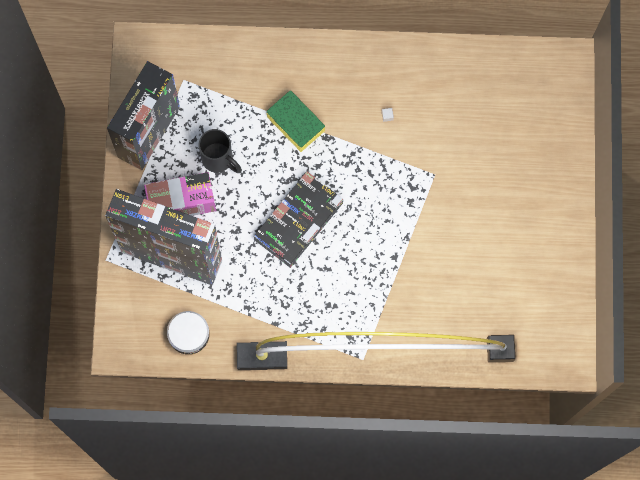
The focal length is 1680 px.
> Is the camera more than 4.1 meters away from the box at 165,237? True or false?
false
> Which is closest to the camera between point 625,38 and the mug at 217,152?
Of point 625,38 and the mug at 217,152, nearest the camera position is the mug at 217,152.
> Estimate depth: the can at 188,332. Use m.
The can at 188,332 has a depth from the camera of 3.40 meters.
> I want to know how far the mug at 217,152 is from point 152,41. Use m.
A straight line from the mug at 217,152 to point 152,41 would be 0.29 meters long.
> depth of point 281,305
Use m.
The camera's distance to point 281,305 comes out to 3.45 meters.
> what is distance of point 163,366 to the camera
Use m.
From where the picture was taken, point 163,366 is about 3.42 meters away.
